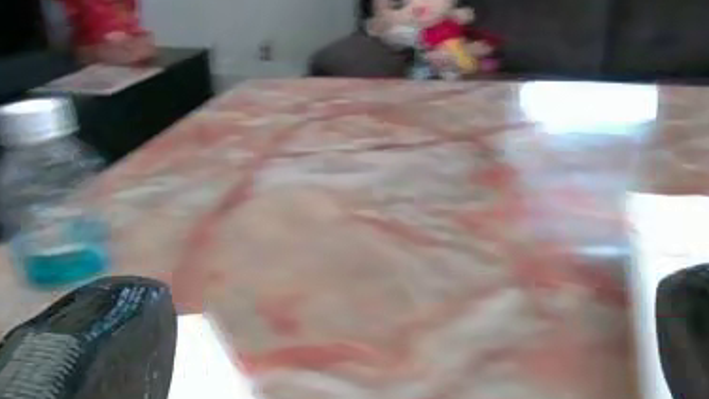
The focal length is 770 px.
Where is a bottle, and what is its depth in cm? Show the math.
Pixel: (40, 186)
Edge pixels: (41, 98), (52, 287)
Size in the image = √((52 - 41)² + (287 - 98)²) = 189 px
Real size ≈ 9.5 cm
Distance = focal length · real size / size in the image = 770 · 9.5 / 189 = 38.7 cm
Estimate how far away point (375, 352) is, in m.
0.41
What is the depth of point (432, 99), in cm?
93.9
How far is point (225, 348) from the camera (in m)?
0.39
